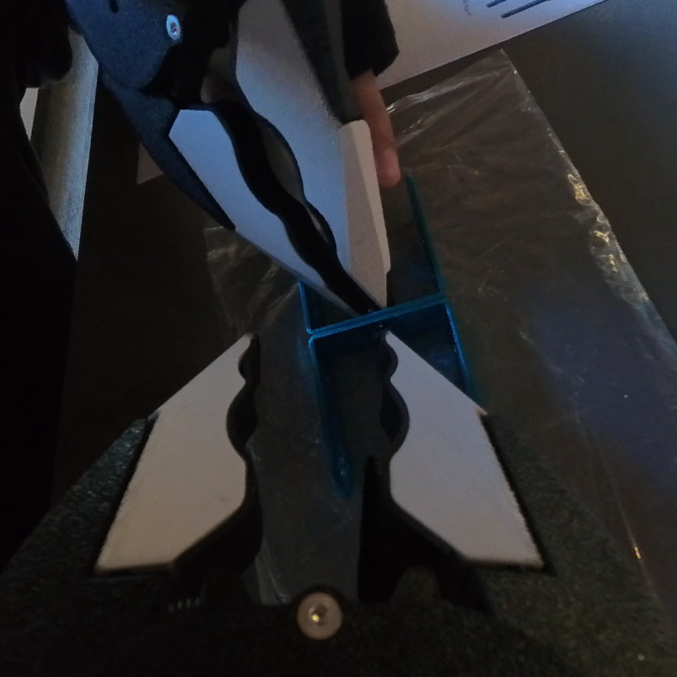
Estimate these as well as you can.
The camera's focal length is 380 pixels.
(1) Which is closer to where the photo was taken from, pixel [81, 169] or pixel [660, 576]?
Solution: Pixel [660, 576].
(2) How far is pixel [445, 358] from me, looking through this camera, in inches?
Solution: 6.3 in.
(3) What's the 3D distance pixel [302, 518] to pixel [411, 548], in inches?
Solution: 3.9 in.
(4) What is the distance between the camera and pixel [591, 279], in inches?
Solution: 6.2 in.
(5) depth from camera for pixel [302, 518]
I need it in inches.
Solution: 6.1 in.
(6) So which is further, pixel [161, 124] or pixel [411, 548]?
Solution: Pixel [161, 124].
